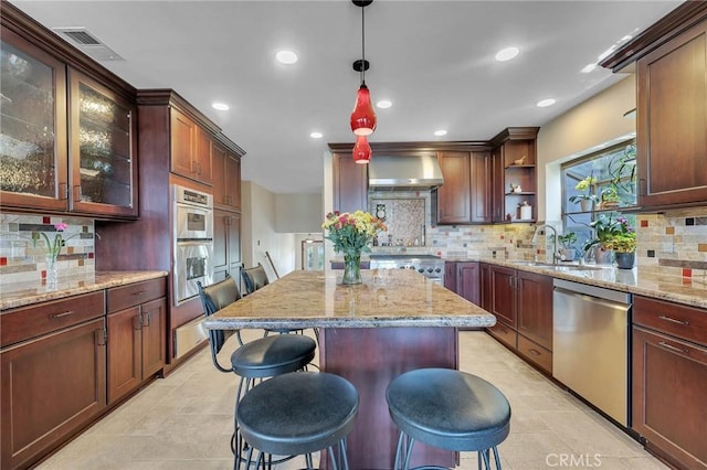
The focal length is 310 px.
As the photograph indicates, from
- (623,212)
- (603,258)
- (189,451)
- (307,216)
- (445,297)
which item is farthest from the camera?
(307,216)

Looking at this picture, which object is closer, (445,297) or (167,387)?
(445,297)

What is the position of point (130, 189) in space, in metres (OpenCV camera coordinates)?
(-1.92, -0.40, 2.64)

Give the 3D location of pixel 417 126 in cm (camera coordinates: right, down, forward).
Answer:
(73, -125, 352)

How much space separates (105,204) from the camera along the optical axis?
238cm

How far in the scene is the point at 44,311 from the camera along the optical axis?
5.40 feet

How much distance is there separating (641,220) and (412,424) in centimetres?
260

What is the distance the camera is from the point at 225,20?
1.75m

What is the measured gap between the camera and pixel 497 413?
967 mm

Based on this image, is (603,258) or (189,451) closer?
(189,451)

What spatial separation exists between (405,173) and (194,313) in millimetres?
2936

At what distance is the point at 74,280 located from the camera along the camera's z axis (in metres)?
2.17

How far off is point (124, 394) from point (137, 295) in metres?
0.70

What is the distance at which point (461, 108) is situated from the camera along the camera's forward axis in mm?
3031

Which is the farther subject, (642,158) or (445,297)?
(642,158)

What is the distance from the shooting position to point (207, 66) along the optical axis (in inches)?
88.0

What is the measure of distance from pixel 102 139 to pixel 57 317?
1435mm

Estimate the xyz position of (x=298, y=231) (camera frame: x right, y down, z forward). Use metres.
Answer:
(-1.64, -0.12, 9.20)

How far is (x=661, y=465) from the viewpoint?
5.36 ft

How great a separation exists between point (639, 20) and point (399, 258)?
2.86 meters

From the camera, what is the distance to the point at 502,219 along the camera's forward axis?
3.88 metres

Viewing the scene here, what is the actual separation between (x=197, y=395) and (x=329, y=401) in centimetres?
190

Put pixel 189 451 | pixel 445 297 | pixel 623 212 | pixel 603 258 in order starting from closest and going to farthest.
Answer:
pixel 445 297
pixel 189 451
pixel 623 212
pixel 603 258
